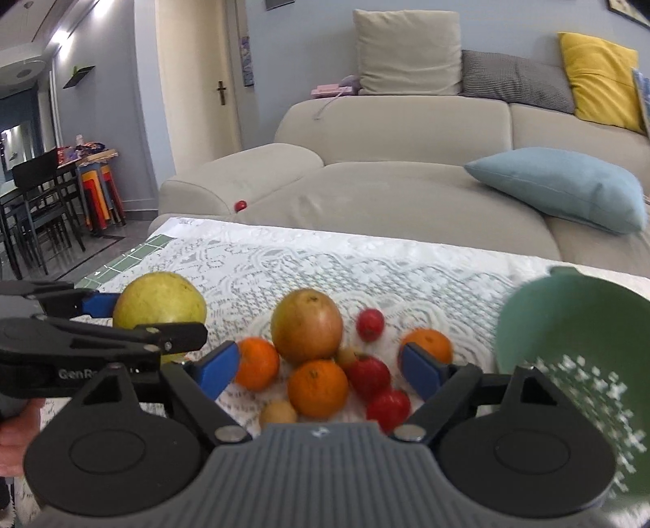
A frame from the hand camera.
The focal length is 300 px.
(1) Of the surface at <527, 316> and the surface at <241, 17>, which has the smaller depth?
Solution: the surface at <527, 316>
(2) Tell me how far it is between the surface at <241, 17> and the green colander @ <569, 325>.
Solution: 319.9 centimeters
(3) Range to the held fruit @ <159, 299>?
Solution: 16.9 centimeters
